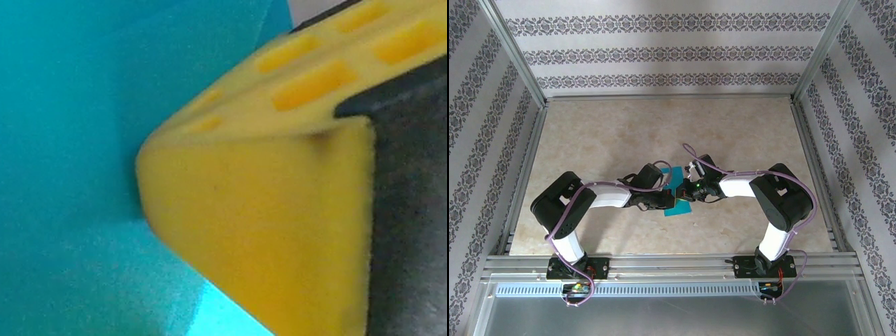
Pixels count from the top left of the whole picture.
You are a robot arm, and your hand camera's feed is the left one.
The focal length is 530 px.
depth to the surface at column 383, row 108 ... 50 millimetres
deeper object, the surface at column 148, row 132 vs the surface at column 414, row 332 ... The surface at column 148, row 132
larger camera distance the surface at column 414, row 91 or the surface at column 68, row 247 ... The surface at column 68, row 247
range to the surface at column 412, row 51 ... 66 millimetres
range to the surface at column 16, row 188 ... 68 millimetres
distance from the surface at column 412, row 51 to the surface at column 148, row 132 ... 39 millimetres
